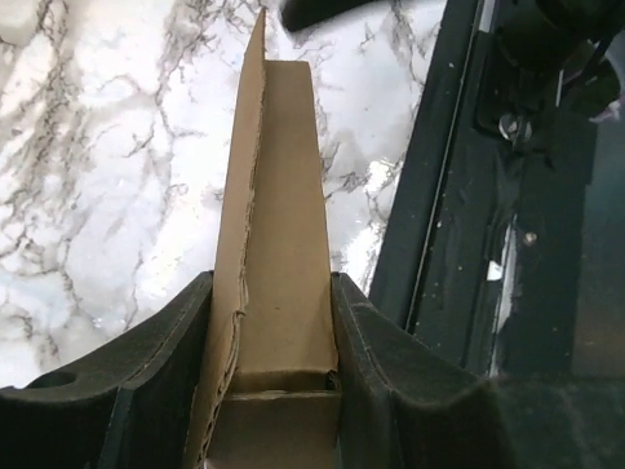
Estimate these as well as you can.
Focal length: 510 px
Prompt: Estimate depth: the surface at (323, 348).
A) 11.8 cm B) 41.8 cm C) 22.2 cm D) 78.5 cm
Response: A)

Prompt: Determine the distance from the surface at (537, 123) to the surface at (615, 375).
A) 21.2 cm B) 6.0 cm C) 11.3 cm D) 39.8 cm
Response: A)

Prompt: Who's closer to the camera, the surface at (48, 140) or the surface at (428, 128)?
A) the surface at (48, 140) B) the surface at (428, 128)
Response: A)

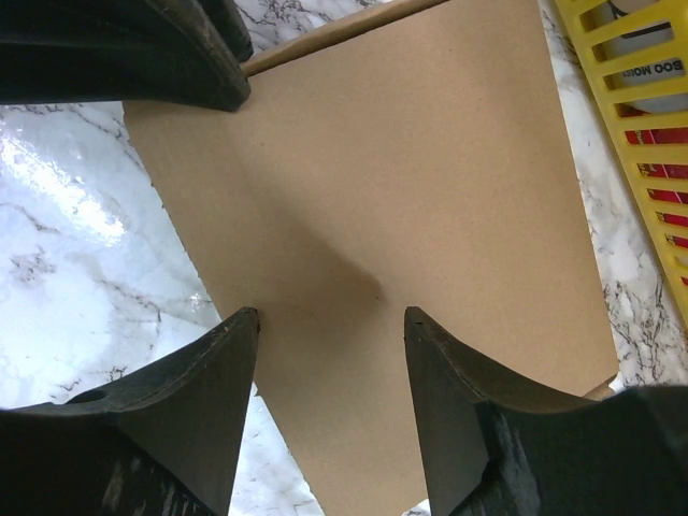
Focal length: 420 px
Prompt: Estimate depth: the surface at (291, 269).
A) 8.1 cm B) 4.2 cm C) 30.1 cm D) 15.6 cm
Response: D)

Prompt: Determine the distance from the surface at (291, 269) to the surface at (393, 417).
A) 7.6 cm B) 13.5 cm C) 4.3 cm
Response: A)

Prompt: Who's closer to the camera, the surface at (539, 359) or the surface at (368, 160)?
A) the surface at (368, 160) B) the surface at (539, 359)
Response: A)

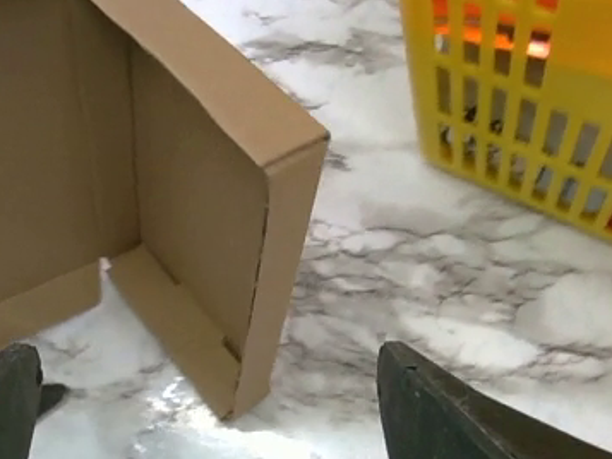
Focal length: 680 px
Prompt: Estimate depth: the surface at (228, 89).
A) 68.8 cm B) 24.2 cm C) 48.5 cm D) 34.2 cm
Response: B)

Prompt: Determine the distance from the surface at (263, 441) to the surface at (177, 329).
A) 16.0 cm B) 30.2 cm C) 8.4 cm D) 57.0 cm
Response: C)

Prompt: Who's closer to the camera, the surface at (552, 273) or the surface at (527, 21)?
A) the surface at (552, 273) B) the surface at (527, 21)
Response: B)

